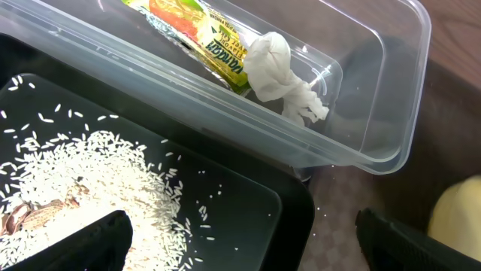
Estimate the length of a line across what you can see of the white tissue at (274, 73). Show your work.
Real span ≈ 8.5 cm
Endpoints: (254, 40), (302, 119)
Span in the image = √((302 - 254)² + (119 - 40)²) = 92 px
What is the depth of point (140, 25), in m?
0.225
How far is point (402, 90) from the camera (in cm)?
16.0
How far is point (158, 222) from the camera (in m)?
0.193
